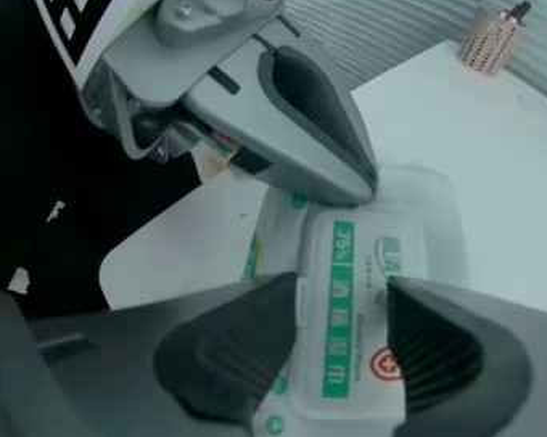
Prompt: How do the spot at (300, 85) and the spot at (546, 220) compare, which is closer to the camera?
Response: spot at (300, 85)

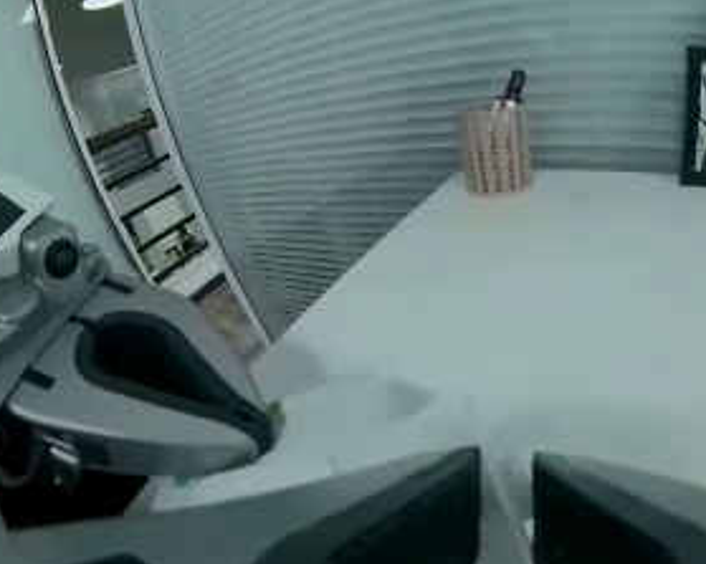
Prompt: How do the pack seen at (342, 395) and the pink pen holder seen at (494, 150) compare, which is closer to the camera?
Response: pack

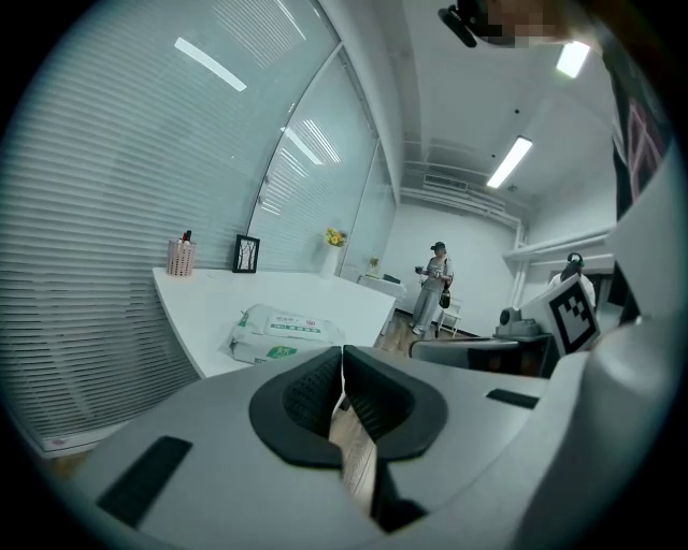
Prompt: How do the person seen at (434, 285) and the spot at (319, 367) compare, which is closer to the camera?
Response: spot at (319, 367)

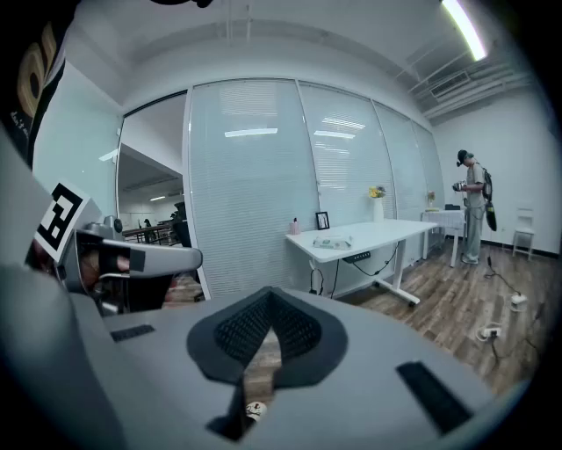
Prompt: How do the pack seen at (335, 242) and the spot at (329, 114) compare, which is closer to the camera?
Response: pack seen at (335, 242)

